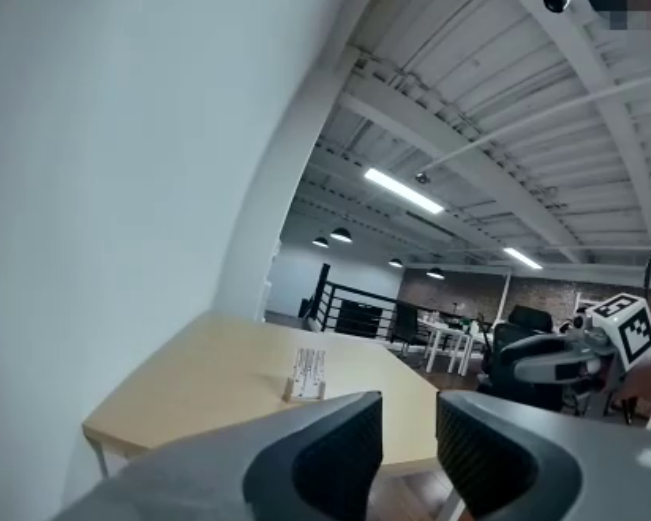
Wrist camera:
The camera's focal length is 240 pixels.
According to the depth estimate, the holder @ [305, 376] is 0.60m from the camera.
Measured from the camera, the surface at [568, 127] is 1.24m away.
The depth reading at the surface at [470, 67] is 1.35m.
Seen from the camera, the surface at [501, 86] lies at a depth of 1.34m.
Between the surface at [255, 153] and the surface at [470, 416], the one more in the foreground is the surface at [470, 416].
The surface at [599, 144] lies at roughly 1.13m from the camera.
